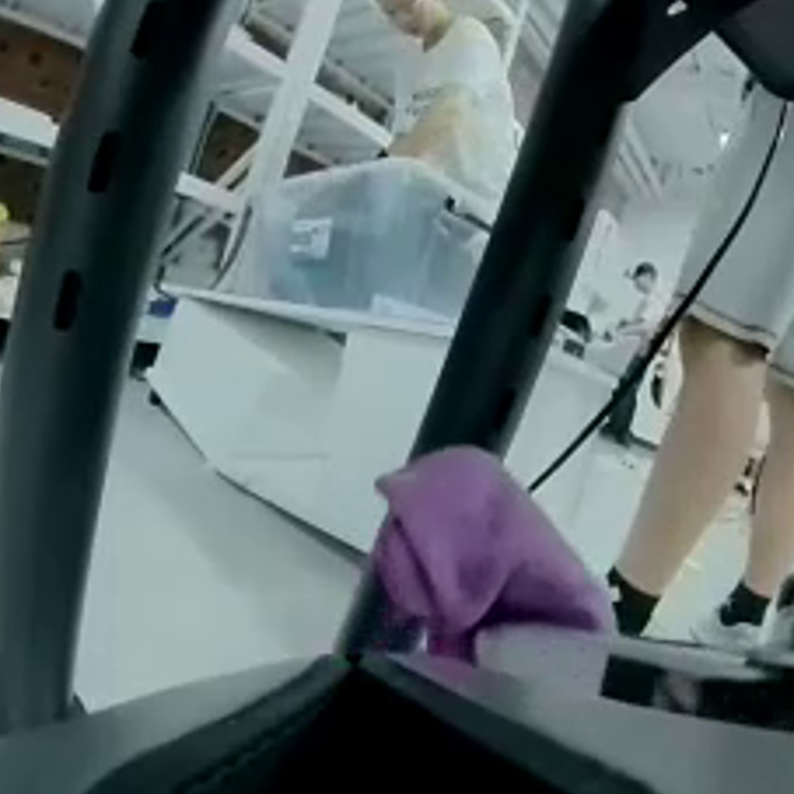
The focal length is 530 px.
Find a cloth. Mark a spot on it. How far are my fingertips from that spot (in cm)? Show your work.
Where the fingertips would meet: at (373, 644), depth ≈ 11.0 cm
Cloth: at (484, 557), depth ≈ 19.0 cm
Forward = object depth - fingertip depth = 19.0 - 11.0 = 8.0 cm
Right of the fingertips ≈ 4.7 cm
Down from the fingertips ≈ 0.5 cm
Total distance = √(forward² + right² + down²) = √(8.0² + 4.7² + 0.5²) = 9.3 cm
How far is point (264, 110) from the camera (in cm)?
190.1
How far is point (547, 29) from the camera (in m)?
2.786
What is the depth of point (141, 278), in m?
0.191
